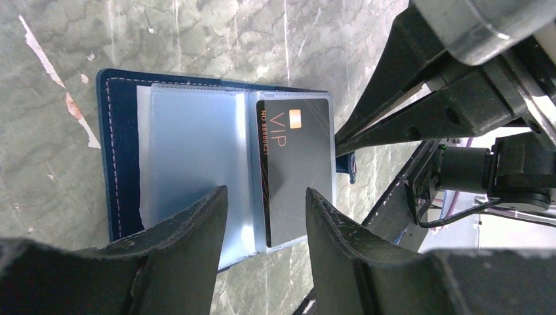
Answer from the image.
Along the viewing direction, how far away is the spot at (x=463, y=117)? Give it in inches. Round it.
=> It's 4 in away.
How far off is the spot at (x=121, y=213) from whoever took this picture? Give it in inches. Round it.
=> Close to 5 in.
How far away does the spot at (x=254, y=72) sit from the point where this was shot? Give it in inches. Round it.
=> I'd say 7 in.
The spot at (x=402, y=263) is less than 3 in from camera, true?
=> Yes
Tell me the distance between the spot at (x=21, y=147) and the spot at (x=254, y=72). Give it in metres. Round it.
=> 0.12 m or so.
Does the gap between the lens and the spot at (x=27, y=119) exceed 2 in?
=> Yes
